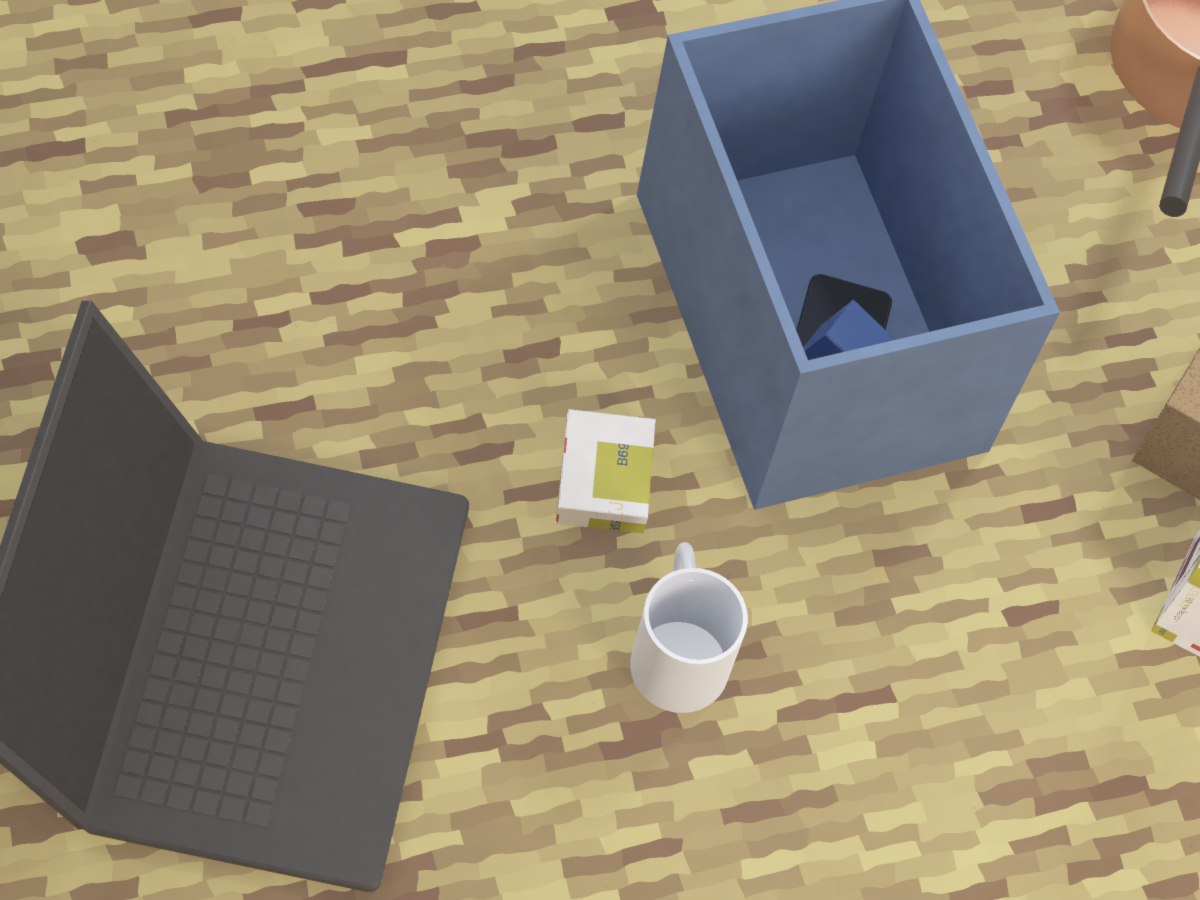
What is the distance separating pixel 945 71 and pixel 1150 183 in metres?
0.32

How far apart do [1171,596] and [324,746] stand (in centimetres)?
65.2

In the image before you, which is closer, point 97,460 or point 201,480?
point 97,460

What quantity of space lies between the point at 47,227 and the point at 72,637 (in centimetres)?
41.1

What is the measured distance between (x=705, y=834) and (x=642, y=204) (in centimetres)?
54.0

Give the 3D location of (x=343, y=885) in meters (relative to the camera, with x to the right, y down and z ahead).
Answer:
(-0.182, 0.309, 1.771)

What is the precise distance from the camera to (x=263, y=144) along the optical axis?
2057mm

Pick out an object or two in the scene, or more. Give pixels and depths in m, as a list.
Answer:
- mug (688, 630): 1.889 m
- box (606, 471): 1.915 m

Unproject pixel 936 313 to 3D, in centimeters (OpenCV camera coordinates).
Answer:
(27.0, -11.0, 200.6)

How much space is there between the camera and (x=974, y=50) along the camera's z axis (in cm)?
217.0

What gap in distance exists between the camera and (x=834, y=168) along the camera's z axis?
2096mm

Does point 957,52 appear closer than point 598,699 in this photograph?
No

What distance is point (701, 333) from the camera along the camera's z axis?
6.478 feet

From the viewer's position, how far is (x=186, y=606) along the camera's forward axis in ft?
6.07

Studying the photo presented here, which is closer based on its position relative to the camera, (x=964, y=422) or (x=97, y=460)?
(x=97, y=460)

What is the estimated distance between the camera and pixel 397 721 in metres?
1.82

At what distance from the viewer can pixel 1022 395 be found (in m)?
2.02

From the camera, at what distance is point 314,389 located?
77.06 inches
